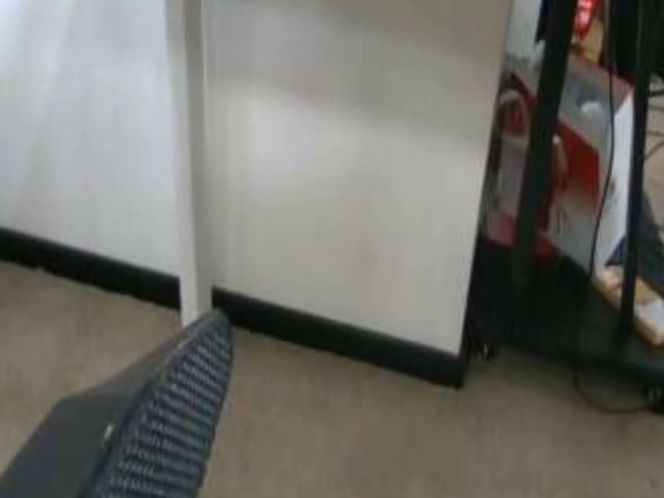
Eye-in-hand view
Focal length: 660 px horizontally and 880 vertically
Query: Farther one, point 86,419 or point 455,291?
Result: point 455,291
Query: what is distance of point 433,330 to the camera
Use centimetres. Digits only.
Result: 107.3
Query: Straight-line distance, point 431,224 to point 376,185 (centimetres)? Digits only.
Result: 9.7
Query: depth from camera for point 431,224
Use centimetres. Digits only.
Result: 101.0
